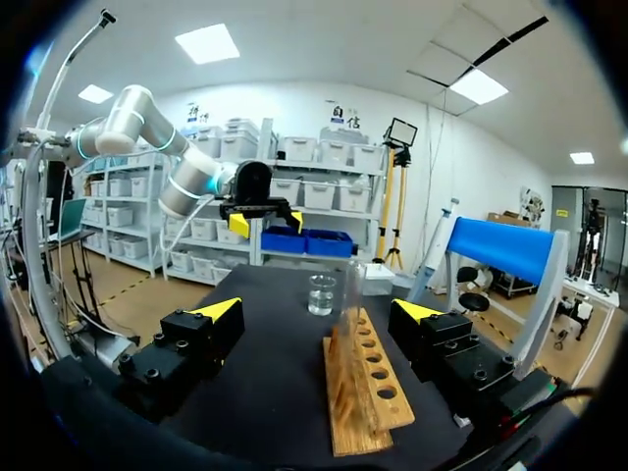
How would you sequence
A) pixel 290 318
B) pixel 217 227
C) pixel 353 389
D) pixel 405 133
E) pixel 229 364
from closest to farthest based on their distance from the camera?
pixel 353 389
pixel 229 364
pixel 290 318
pixel 405 133
pixel 217 227

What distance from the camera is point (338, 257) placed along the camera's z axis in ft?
6.18

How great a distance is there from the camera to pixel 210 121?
222.2cm

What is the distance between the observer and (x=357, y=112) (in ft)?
7.50

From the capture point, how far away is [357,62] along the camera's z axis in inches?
67.37

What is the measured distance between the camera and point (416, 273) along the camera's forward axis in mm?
2505

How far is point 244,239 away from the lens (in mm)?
2109

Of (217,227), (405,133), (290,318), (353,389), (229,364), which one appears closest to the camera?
(353,389)

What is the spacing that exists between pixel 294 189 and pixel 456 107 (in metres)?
2.62

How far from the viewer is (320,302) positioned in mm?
463

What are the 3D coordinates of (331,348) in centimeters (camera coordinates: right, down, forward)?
(2.2, 20.1, 30.6)

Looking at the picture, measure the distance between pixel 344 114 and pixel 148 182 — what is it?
8.409 feet

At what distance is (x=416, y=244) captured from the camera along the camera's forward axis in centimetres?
250.7

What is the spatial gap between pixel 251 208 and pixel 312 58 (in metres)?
2.29

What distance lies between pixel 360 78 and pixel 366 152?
1173 millimetres

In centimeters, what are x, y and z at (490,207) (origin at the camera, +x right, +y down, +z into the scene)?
(280.1, -35.4, 250.0)

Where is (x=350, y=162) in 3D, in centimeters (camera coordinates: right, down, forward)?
(31.4, -64.6, 191.5)

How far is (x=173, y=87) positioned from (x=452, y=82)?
381.7 cm

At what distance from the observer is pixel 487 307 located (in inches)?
47.42

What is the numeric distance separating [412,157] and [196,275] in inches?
116.45

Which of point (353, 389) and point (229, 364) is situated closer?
point (353, 389)

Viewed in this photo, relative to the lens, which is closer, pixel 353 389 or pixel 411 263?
pixel 353 389
